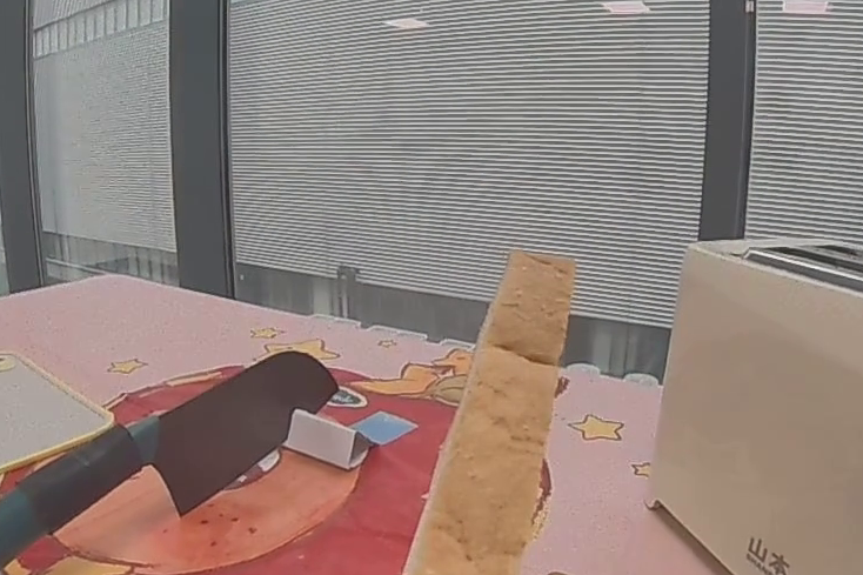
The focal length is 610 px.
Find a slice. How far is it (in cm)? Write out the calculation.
Pixel: (489, 479)
Endpoints: (432, 475), (540, 503)
Size in the image = sqrt((540 - 432)^2 + (503 - 475)^2) = 112 px
True size: about 1.6 cm
Depth = focal length * true size / size in the image = 610 * 1.6 / 112 = 8.7 cm
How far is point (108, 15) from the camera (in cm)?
202.8
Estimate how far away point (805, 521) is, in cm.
22.6
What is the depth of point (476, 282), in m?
1.46
